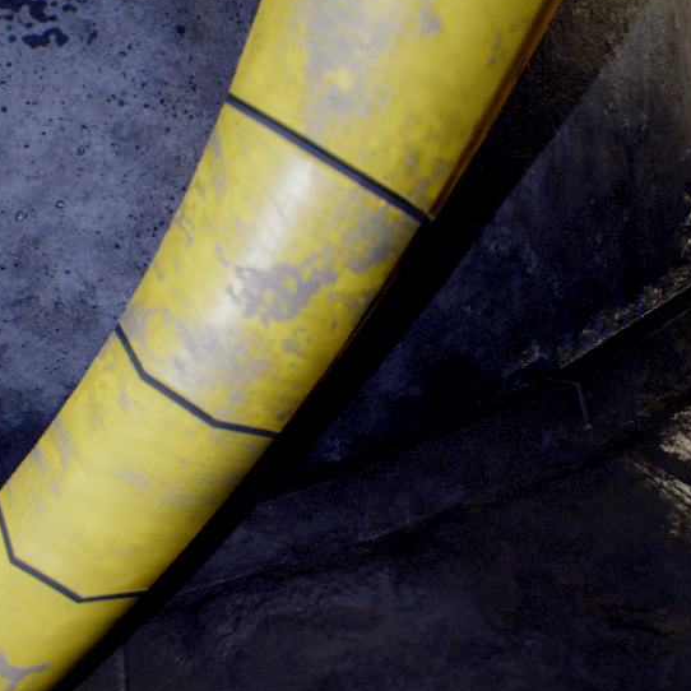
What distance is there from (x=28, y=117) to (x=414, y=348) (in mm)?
1262

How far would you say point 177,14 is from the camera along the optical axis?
103 cm

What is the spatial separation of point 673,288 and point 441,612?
58.3 inches

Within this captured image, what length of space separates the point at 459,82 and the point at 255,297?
43 centimetres

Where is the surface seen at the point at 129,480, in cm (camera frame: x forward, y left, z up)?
(74, 40, -25)

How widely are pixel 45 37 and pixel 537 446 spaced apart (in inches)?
70.6

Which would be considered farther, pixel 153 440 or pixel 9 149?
pixel 9 149

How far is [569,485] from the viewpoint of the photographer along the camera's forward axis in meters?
1.22

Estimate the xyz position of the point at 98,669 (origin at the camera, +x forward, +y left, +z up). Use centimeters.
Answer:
(124, 77, -101)

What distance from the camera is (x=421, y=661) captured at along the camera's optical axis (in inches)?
40.3

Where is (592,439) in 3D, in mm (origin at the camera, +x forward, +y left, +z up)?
(1323, -790, -301)

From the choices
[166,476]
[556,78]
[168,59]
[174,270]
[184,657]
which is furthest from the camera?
[556,78]

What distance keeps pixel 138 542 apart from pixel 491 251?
1185 mm

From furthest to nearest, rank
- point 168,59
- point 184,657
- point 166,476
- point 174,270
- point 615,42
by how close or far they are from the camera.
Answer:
point 615,42 > point 184,657 > point 168,59 > point 166,476 > point 174,270

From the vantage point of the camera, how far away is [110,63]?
41.5 inches

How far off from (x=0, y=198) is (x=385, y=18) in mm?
1214

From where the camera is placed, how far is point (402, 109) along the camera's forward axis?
1.84 feet

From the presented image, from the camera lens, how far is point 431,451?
1.27 metres

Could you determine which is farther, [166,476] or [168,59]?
[168,59]

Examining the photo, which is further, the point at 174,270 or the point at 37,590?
the point at 37,590

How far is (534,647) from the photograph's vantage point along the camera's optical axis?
39.0 inches

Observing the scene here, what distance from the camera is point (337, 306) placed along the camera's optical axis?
2.30 ft

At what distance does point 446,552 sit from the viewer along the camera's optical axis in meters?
1.17
